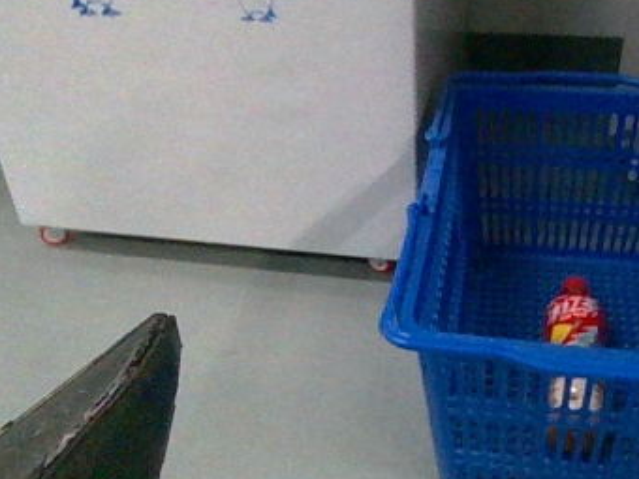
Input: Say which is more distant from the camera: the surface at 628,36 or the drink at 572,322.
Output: surface at 628,36
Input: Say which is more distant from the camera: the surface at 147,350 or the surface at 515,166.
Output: surface at 515,166
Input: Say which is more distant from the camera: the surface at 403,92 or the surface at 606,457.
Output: surface at 403,92
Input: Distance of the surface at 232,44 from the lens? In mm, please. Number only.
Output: 753
